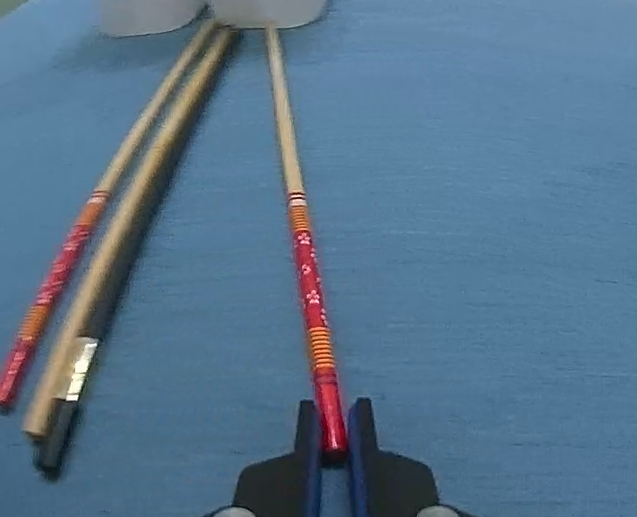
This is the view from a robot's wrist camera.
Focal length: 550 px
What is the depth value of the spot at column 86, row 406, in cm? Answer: about 14.0 cm
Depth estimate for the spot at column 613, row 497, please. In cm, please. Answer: about 10.9 cm
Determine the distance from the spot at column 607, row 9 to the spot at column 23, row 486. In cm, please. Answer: about 39.7 cm
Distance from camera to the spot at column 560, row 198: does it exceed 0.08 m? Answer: yes
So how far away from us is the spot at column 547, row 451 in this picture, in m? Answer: about 0.120 m
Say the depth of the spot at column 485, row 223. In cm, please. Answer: about 17.3 cm
